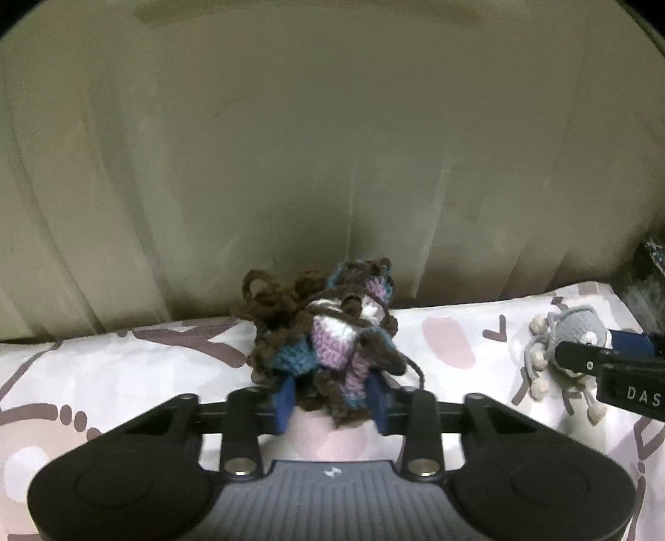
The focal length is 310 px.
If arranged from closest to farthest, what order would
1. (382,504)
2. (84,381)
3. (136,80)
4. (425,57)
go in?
(382,504) → (136,80) → (425,57) → (84,381)

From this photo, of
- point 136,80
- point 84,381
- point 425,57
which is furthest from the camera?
point 84,381

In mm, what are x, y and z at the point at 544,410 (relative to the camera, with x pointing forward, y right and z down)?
(168, 145, 74)

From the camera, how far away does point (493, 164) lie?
0.576 ft

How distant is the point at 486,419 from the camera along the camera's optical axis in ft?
0.261

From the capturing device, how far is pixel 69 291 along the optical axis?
0.178 meters

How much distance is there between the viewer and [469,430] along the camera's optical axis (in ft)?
0.269

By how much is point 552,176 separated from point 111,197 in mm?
312

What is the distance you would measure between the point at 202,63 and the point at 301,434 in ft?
0.656

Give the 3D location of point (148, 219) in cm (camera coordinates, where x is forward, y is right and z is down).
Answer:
(16.3, -11.4, -5.1)

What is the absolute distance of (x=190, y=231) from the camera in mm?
176

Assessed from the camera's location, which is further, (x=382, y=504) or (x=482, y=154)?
(x=482, y=154)

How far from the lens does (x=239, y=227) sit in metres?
0.183

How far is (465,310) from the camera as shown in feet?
0.729

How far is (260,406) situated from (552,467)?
8.5 centimetres

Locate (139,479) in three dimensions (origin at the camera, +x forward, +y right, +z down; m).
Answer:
(0.048, -0.041, 0.037)

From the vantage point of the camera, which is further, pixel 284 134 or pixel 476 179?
pixel 476 179

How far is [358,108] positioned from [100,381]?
0.763 ft

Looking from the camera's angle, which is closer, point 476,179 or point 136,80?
point 136,80

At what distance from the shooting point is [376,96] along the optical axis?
0.139 metres

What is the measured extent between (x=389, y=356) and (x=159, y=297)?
172mm

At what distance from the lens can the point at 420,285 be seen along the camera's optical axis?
24.0 cm

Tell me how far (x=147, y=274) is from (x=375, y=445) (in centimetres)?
18.4
